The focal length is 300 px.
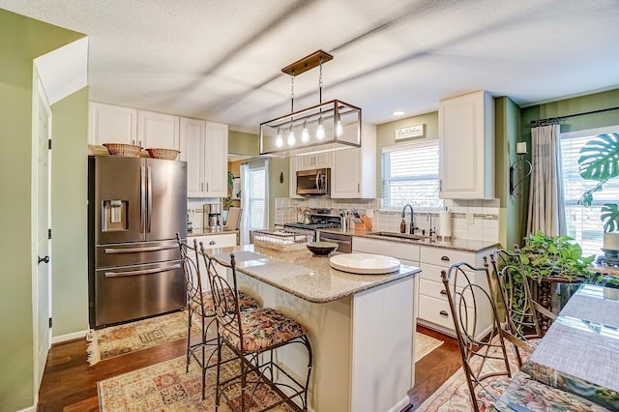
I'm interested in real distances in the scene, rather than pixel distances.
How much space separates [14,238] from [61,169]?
1186 millimetres

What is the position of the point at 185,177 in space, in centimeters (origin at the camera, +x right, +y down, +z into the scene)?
(-150, -34, 366)

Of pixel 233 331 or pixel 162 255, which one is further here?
pixel 162 255

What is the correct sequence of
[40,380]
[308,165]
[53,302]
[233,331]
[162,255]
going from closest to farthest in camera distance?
[233,331] < [40,380] < [53,302] < [162,255] < [308,165]

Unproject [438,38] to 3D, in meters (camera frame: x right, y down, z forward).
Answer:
(0.88, -1.14, 2.06)

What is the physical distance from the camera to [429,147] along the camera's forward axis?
386 centimetres

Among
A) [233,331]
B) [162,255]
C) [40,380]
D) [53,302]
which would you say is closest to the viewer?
[233,331]

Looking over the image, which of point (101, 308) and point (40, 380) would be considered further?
point (101, 308)

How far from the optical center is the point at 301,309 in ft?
6.39

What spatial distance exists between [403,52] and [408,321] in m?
1.92

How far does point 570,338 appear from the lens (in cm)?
117

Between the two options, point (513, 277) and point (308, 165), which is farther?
point (308, 165)

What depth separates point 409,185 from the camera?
407cm

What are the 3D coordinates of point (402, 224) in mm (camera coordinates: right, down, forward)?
(1212, 245, 3945)

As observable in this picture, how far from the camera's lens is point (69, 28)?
200 cm

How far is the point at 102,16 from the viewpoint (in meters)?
1.87

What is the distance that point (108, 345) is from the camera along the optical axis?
9.16 ft

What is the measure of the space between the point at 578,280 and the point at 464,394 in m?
1.57

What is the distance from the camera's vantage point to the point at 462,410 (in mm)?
1963

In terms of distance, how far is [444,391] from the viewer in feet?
7.11

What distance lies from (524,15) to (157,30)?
230 cm

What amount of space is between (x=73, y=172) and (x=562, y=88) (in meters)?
4.70

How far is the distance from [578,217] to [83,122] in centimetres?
496
